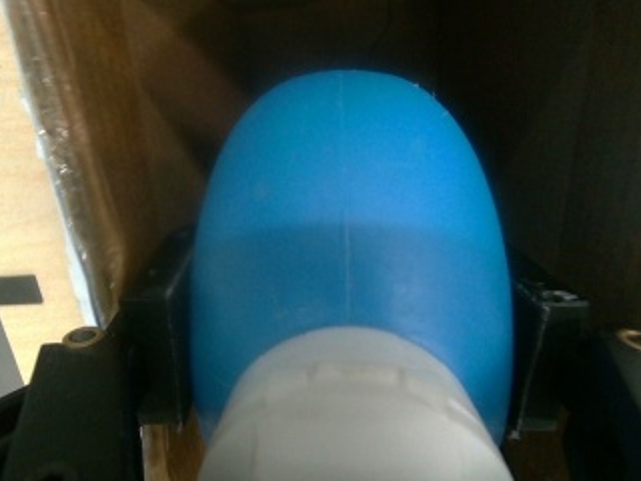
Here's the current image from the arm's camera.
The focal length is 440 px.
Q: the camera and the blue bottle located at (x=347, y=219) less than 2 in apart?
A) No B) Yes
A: A
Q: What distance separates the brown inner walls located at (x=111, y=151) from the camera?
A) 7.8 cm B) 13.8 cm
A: A
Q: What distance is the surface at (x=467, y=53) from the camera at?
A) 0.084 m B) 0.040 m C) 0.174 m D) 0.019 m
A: C
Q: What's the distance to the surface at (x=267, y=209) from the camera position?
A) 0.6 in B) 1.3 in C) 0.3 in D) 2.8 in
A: D
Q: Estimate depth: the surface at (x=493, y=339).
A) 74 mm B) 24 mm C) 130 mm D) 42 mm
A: A
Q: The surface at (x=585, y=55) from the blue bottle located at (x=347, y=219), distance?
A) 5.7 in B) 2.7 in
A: B
